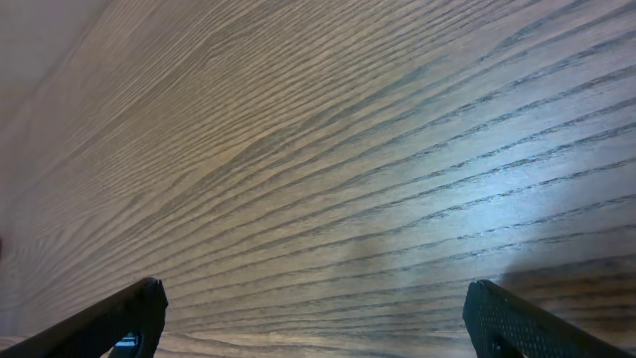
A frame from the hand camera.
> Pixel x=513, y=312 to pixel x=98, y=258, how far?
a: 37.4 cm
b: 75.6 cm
a
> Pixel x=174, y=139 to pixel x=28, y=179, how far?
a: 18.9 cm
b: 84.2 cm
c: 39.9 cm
c
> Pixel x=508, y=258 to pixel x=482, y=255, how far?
0.9 cm.
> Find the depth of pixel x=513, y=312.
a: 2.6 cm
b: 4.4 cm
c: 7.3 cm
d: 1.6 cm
c
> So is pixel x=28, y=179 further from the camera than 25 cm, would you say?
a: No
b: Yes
b
